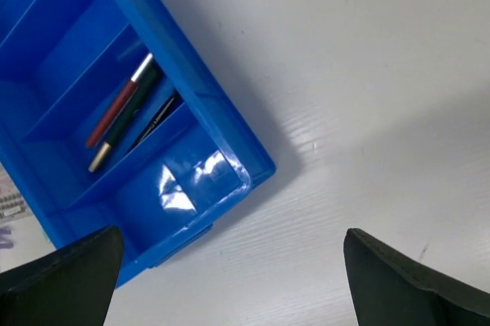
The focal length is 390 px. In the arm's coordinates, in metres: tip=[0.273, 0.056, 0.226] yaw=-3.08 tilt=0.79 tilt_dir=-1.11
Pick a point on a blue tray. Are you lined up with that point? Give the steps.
Blue tray: pixel (38, 35)
Where the gripper would land if lowered vertically: (329, 173)
Gap right in the picture: about -0.283 m
Gap up in the picture: about 0.132 m
Picture right, in the arm's axes = (cos(yaw), sin(yaw)) = (cos(-3.08), sin(-3.08)) = (-0.998, -0.062)
Picture up, in the arm's axes = (-sin(yaw), cos(yaw)) = (0.062, -0.998)
Move = gap right * picture right + gap up * picture up = -0.283 * (-0.998, -0.062) + 0.132 * (0.062, -0.998) = (0.291, -0.114) m
Target = tip + move = (0.273, 0.056) + (0.291, -0.114) = (0.564, -0.058) m
Distance to move = sqrt(0.291^2 + (-0.114)^2) = 0.313 m
Lined up (within 0.02 m)? 0.313 >= 0.02, so no
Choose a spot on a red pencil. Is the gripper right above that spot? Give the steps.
Red pencil: pixel (129, 89)
Where the gripper would land if lowered vertically: (329, 173)
Gap right in the picture: about -0.191 m
Gap up in the picture: about 0.077 m
Picture right, in the arm's axes = (cos(yaw), sin(yaw)) = (cos(-3.08), sin(-3.08)) = (-0.998, -0.062)
Picture up, in the arm's axes = (-sin(yaw), cos(yaw)) = (0.062, -0.998)
Move = gap right * picture right + gap up * picture up = -0.191 * (-0.998, -0.062) + 0.077 * (0.062, -0.998) = (0.195, -0.065) m
Target = tip + move = (0.273, 0.056) + (0.195, -0.065) = (0.468, -0.009) m
Distance to move = sqrt(0.195^2 + (-0.065)^2) = 0.206 m
Lined up (within 0.02 m)? 0.206 >= 0.02, so no
